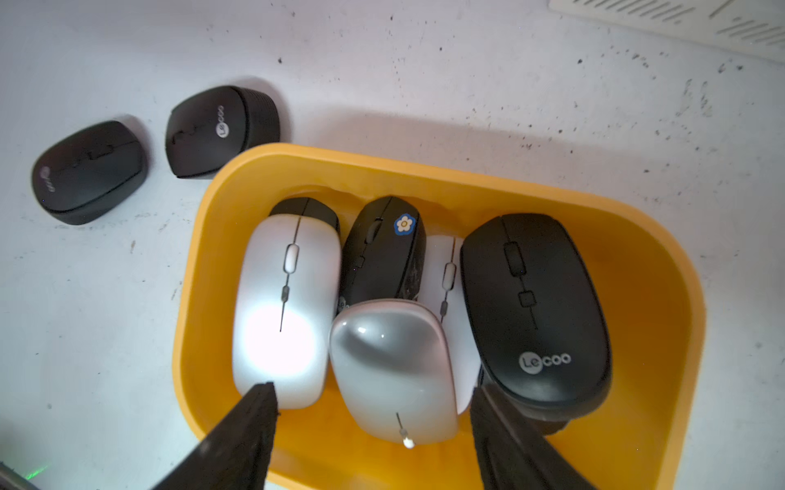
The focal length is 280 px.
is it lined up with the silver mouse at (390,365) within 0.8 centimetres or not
no
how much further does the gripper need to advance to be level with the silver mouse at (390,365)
approx. 31 millimetres
